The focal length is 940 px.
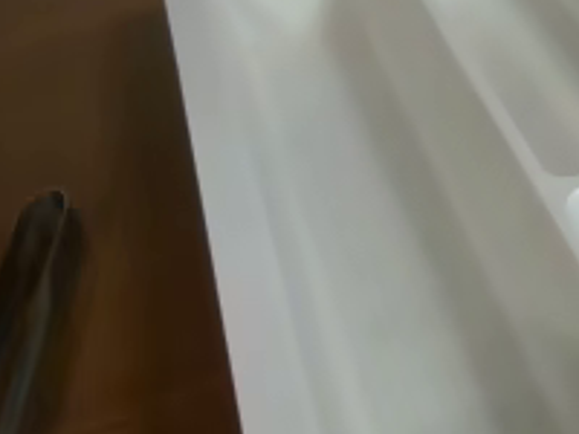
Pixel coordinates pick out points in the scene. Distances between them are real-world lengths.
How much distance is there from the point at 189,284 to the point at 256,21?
5.38 inches

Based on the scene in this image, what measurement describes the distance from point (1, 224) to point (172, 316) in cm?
9.8

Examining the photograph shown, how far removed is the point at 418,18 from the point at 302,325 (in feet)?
0.48

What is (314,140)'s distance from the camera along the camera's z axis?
0.36 meters

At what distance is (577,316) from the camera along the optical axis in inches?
9.02

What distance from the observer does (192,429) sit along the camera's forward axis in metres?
0.28

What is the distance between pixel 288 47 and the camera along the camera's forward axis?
0.41 meters

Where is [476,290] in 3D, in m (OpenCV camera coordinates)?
(0.059, 0.023, 0.291)

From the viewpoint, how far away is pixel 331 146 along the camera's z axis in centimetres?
35.9

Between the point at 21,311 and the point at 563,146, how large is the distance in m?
0.20

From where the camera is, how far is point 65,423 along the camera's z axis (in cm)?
29.4

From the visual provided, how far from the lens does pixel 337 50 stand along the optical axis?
0.40 meters

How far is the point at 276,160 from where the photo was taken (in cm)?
35.9

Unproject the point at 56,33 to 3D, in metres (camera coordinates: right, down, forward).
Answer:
(-0.114, -0.090, 0.477)

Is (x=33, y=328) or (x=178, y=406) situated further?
(x=33, y=328)

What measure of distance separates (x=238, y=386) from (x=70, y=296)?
0.436ft

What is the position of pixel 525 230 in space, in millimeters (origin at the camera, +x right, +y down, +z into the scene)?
(66, 4, 259)

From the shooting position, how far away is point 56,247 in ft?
1.14

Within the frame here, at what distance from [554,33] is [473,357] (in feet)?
0.56
